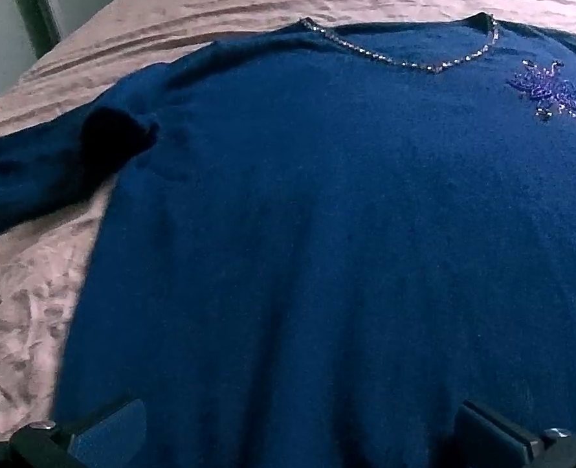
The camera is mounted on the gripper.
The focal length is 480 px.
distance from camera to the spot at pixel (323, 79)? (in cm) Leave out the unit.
35.1
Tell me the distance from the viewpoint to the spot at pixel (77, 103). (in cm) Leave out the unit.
38.1
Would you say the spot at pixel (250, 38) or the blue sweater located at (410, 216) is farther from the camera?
spot at pixel (250, 38)
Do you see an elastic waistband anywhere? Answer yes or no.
no
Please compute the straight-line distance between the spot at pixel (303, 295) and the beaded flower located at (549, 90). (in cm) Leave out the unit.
27.4
